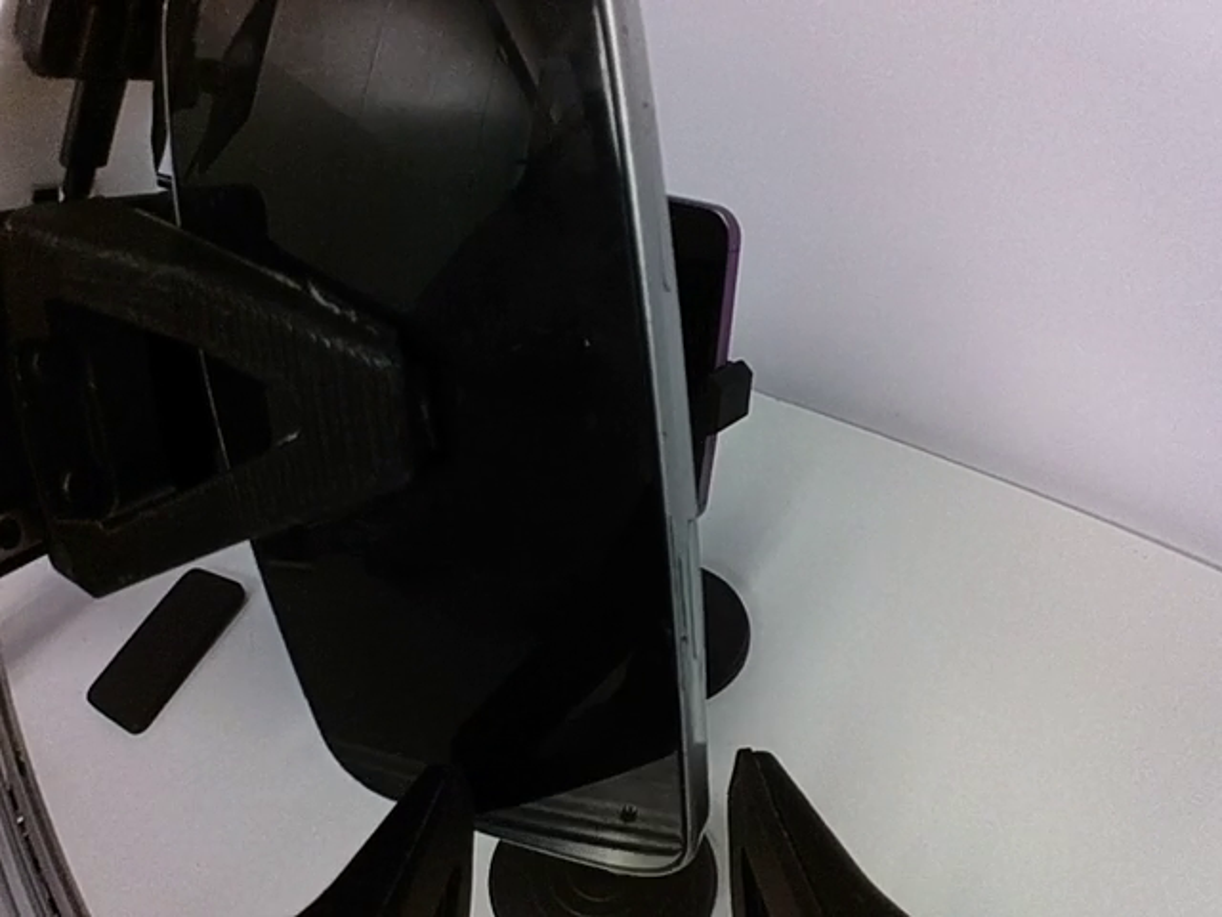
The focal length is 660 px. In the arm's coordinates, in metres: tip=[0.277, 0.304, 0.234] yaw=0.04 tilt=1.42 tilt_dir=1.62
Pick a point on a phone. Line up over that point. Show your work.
Phone: pixel (440, 161)
Spot straight below the gripper: (593, 794)
Offset right in the picture ~ -0.012 m
Offset up in the picture ~ 0.026 m
Picture right, in the arm's axes = (cos(yaw), sin(yaw)) = (cos(0.04), sin(0.04)) = (0.999, 0.040)
Picture up, in the arm's axes = (-sin(yaw), cos(yaw)) = (-0.040, 0.999)
Move = offset right * picture right + offset up * picture up = -0.012 * (0.999, 0.040) + 0.026 * (-0.040, 0.999) = (-0.013, 0.025) m
Target = tip + move = (0.277, 0.304) + (-0.013, 0.025) = (0.264, 0.329) m
Length of the move = sqrt((-0.013)**2 + 0.025**2) = 0.028 m
Already lined up (within 0.02 m)? 0.028 >= 0.02, so no
